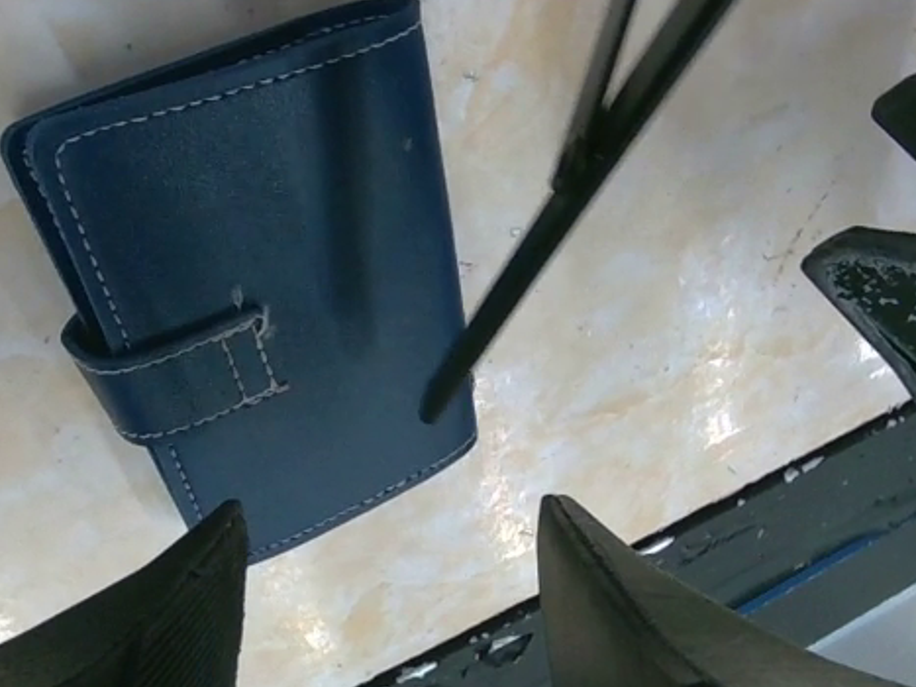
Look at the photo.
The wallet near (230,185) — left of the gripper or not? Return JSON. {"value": true}
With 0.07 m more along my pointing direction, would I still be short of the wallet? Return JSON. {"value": false}
